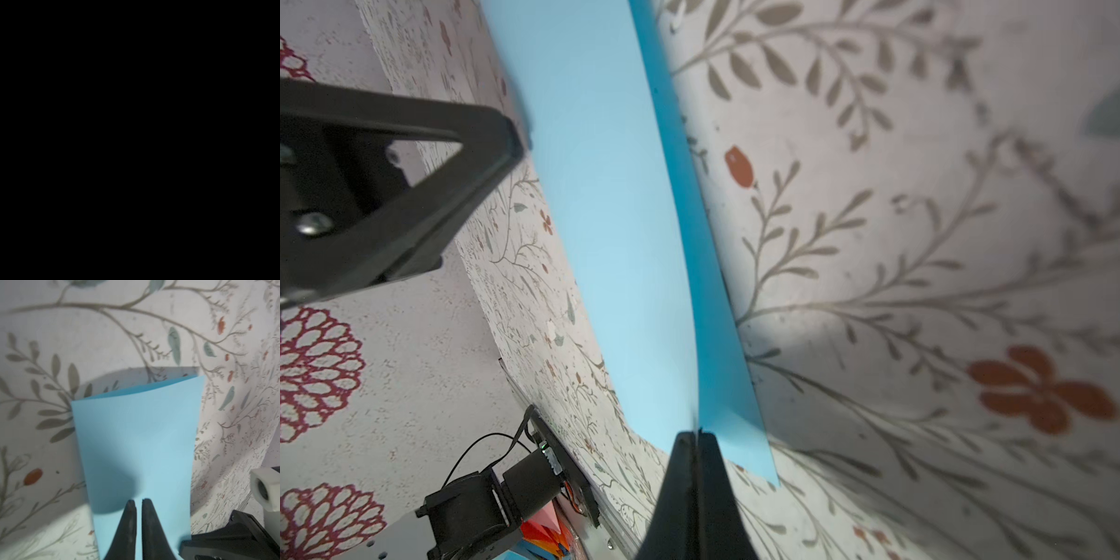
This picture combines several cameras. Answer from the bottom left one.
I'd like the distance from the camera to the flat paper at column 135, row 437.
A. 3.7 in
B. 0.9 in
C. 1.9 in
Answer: A
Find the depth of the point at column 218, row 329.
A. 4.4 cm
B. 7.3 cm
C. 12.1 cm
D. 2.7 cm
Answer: C
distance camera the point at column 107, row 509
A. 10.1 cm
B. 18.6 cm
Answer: A
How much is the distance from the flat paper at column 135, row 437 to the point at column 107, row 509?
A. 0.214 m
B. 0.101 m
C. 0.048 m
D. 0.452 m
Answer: C
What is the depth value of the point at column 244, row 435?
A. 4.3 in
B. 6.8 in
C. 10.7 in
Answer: C
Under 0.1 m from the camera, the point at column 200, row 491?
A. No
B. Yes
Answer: A
